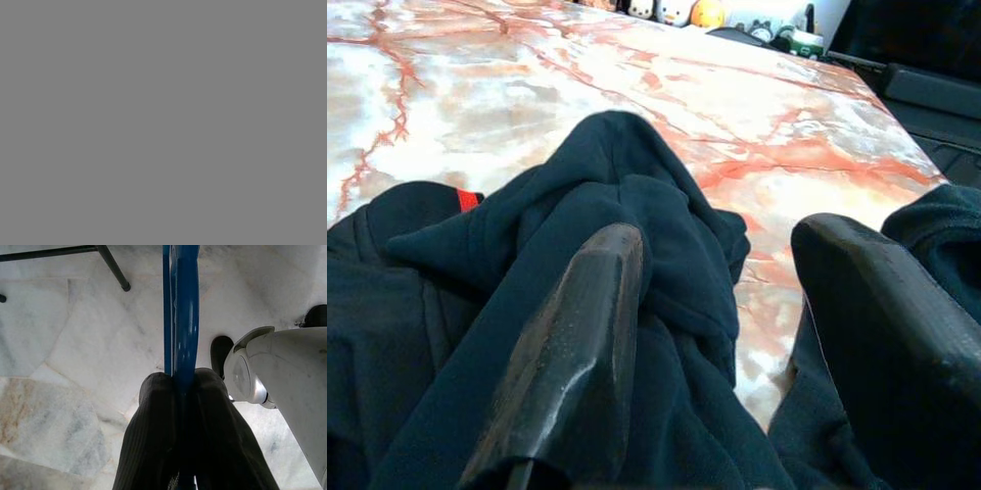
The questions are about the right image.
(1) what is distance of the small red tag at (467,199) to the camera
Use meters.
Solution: 0.226 meters
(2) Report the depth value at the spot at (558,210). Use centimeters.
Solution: 15.0 centimeters
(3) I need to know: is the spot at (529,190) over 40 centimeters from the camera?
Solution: no
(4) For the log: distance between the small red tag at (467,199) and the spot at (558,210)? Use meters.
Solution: 0.103 meters
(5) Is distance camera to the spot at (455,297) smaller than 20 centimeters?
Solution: yes
